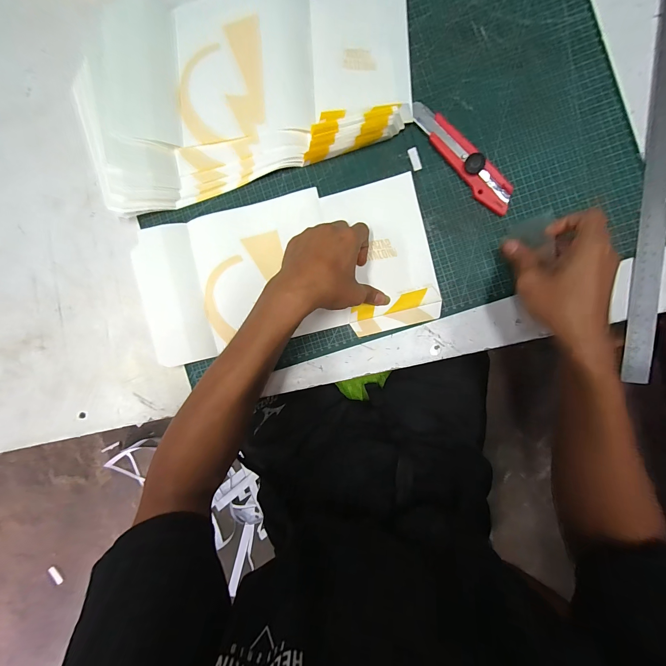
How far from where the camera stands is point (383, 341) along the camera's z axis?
1.218ft

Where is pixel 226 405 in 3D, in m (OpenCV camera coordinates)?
(-0.100, 0.067, 0.278)

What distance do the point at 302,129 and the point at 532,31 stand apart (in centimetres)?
29.3

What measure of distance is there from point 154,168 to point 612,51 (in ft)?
1.846

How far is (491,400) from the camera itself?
3.384 feet

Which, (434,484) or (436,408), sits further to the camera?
(436,408)

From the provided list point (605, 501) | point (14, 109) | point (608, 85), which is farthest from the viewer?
point (14, 109)

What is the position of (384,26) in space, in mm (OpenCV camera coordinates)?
(61, -367, 358)

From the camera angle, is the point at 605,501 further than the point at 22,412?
No

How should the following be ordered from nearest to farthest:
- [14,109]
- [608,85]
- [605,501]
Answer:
[605,501] → [608,85] → [14,109]

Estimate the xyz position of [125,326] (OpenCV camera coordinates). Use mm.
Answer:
(-276, -9, 399)

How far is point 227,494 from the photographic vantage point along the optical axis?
3.567ft

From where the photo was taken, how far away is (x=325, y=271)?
0.931 feet

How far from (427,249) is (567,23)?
30.6 cm

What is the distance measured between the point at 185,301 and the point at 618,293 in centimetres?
52.4

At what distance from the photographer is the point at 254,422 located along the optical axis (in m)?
0.472

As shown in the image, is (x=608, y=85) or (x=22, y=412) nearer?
(x=608, y=85)

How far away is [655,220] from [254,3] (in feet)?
1.753

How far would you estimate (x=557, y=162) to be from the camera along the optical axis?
35.3 cm

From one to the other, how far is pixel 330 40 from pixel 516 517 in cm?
126.1

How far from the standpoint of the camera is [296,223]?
0.372 metres

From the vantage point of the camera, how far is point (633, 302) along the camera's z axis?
34.8 centimetres

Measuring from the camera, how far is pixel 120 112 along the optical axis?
1.148ft
